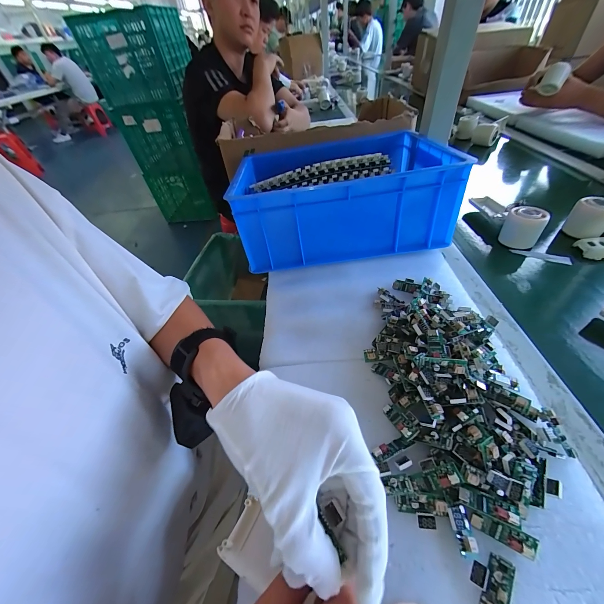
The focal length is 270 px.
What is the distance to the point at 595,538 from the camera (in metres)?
0.189

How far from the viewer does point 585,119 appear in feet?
2.558

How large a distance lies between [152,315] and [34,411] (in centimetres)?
11.8

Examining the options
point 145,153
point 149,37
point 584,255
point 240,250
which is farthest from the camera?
point 145,153

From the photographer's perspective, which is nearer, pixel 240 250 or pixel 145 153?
pixel 240 250

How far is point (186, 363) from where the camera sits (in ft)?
0.755

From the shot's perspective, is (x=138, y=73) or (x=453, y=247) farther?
(x=138, y=73)

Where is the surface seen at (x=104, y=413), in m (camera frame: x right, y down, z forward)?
(-0.143, 0.080, 0.193)

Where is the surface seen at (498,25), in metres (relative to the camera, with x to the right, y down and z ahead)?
(0.912, -1.286, 1.243)

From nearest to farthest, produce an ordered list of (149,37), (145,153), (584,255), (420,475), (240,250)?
(420,475), (584,255), (240,250), (149,37), (145,153)

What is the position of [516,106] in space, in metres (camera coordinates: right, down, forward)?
(0.702, -0.639, 0.875)

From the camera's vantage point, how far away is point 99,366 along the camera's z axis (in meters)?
0.199

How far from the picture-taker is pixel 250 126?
2.369 ft

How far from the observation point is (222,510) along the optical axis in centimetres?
36.1

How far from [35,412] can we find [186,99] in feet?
3.892

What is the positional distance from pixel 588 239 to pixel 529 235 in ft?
0.300

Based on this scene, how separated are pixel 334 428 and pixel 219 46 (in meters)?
1.321

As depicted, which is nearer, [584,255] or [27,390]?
[27,390]

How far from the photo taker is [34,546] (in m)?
0.145

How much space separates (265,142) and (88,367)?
0.519 meters

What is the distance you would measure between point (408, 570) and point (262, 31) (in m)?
2.090

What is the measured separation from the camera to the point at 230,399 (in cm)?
17.3

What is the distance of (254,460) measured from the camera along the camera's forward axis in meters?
0.153
